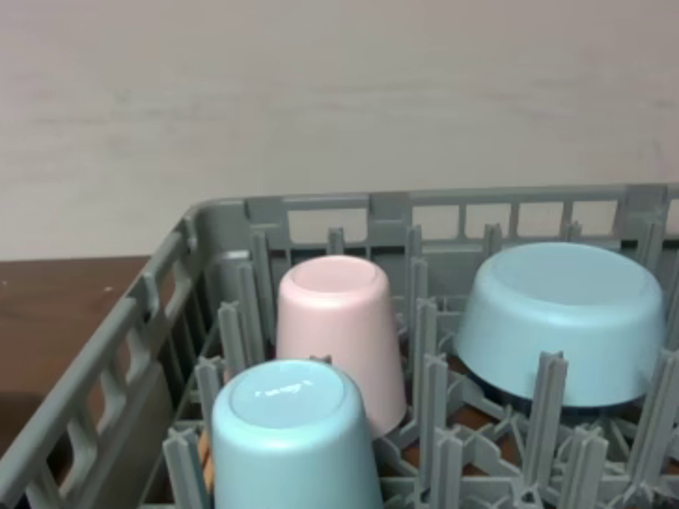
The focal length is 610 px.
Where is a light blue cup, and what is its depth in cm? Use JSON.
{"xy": [291, 446], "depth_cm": 20.7}
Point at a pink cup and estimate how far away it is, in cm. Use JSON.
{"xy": [336, 325], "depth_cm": 29.5}
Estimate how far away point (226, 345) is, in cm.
34.3
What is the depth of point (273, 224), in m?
0.466
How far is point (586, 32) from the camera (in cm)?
51.4
